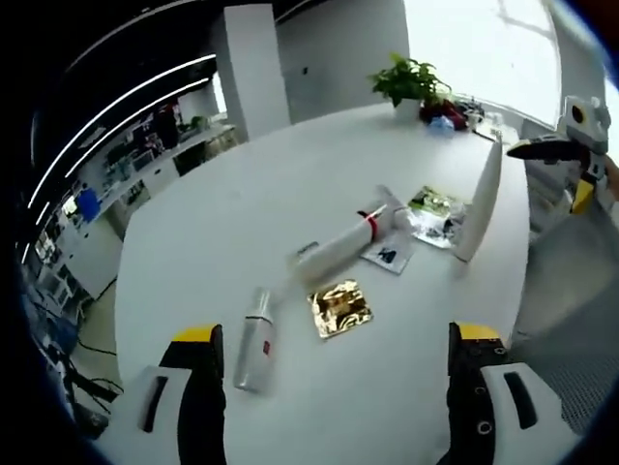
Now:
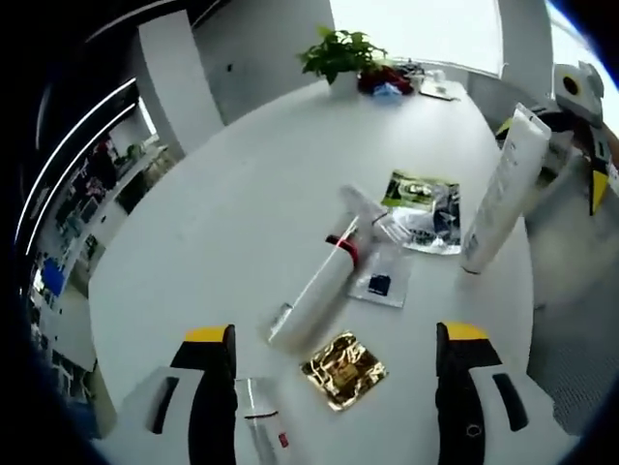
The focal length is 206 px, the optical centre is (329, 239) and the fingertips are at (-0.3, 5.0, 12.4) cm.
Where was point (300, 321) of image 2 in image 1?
[320, 260]
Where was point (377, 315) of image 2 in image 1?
[379, 275]
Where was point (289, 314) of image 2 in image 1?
[315, 252]
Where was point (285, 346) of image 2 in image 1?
[301, 275]
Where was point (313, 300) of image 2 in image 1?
[335, 247]
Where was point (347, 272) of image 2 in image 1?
[365, 242]
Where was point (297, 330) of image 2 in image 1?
[315, 267]
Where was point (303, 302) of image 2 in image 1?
[328, 248]
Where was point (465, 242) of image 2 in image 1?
[460, 237]
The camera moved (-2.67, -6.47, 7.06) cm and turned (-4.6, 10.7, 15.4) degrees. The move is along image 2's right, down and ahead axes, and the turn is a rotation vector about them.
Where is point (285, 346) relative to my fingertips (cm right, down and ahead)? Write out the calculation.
Match in image 1: (301, 275)
Lens distortion: too large to triangulate
Depth by eye ≈ 17.0 cm
Right of the camera ≈ -4.1 cm
Down from the camera ≈ 10.0 cm
Offset = (right, down, depth) - fingertips = (-4.1, 10.0, 17.0) - (-0.3, 5.0, 12.4) = (-3.8, 5.0, 4.6) cm
Between the fingers? no
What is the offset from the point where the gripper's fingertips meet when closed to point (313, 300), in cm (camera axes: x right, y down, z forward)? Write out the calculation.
Match in image 1: (335, 247)
Lens distortion: small
Corrected for the turn = (335, 247) rotated by (4.6, -10.7, -15.4) degrees = (296, 234)
Shift in y = 234 - 300 = -66 px
Pixels from centre = 234 - 239 = -5 px
Depth = (focal length · move down - pixels from centre · move ahead) / shift = (206 · (-6.47) - (-5) · 7.06) / (-66) = (-1332.82 - (-35.3)) / (-66) = -1297.52 / (-66) = 19.7 cm
Right of the camera ≈ -1.6 cm
Down from the camera ≈ 6.1 cm
Offset = (right, down, depth) - fingertips = (-1.6, 6.1, 19.7) - (-0.3, 5.0, 12.4) = (-1.3, 1.1, 7.3) cm
Between the fingers? no
